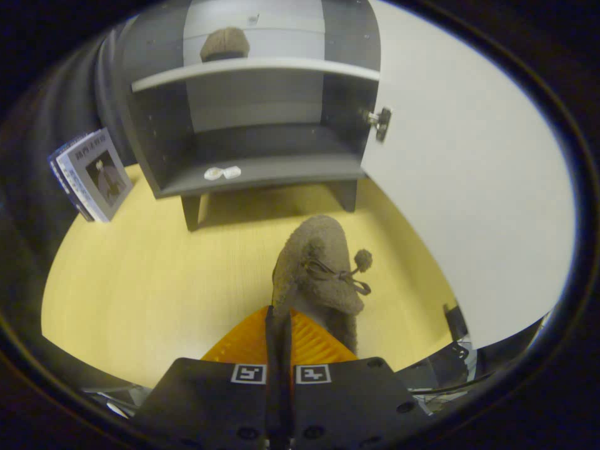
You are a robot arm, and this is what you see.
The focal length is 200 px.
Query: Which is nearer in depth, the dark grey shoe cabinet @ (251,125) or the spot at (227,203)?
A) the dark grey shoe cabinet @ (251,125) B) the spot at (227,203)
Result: B
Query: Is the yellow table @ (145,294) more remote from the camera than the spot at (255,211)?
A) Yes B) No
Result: B
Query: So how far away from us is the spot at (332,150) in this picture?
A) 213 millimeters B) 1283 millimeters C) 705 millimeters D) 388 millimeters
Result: D
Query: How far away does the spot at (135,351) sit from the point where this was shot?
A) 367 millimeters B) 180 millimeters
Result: B
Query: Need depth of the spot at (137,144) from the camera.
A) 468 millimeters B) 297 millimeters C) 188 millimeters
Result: C
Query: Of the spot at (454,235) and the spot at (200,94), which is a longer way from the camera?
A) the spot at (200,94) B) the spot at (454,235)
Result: A
